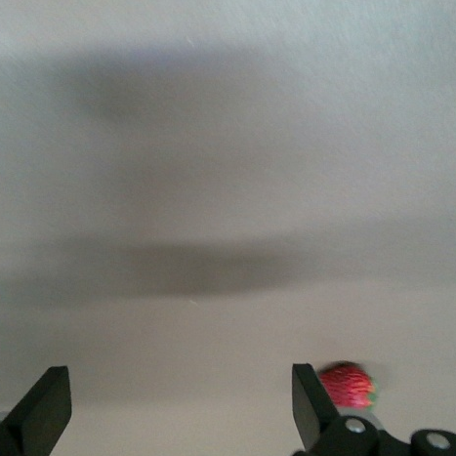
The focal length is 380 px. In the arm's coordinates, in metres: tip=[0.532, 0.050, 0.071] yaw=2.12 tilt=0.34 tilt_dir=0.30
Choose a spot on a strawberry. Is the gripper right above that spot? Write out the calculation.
Strawberry: at (351, 388)
Where the gripper would land: (198, 276)
Offset right in the picture ≈ 0.099 m
Offset up in the picture ≈ -0.071 m
Picture right, in the arm's axes = (cos(yaw), sin(yaw)) = (cos(2.12), sin(2.12)) = (-0.522, 0.853)
Picture up, in the arm's axes = (-sin(yaw), cos(yaw)) = (-0.853, -0.522)
Move = offset right · picture right + offset up · picture up = 0.099 · (-0.522, 0.853) + (-0.071) · (-0.853, -0.522) = (0.009, 0.122) m
Goal = tip + move = (0.532, 0.050) + (0.009, 0.122) = (0.541, 0.172) m
Distance to move = √(0.009² + 0.122²) = 0.122 m
Lined up (within 0.02 m)? 0.122 ≥ 0.02, so no
